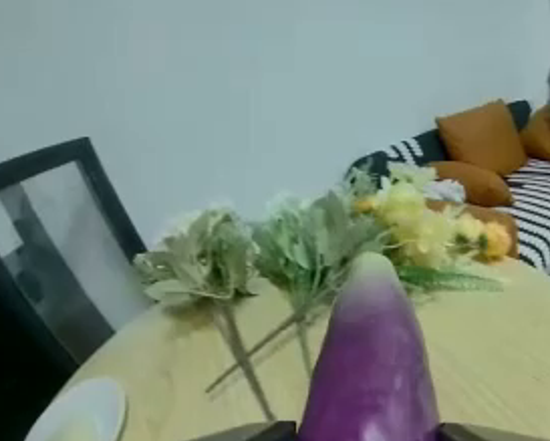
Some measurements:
measured depth of the point at (252, 184) = 40.4 inches
the point at (516, 75) observed depth = 59.9 inches
the point at (198, 137)–the point at (252, 184) distance = 8.6 inches
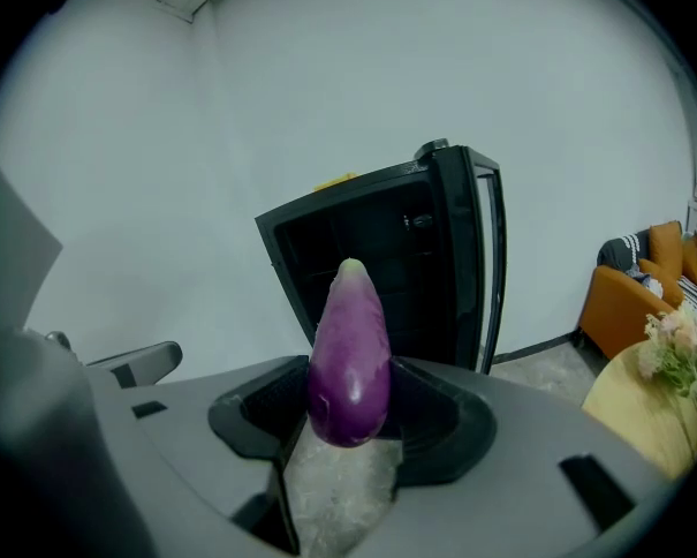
measured depth of the point at (287, 148) = 20.8 inches
the point at (296, 150) observed depth = 20.8 inches
the purple eggplant at (349, 347)–the point at (289, 381) distance = 1.3 inches
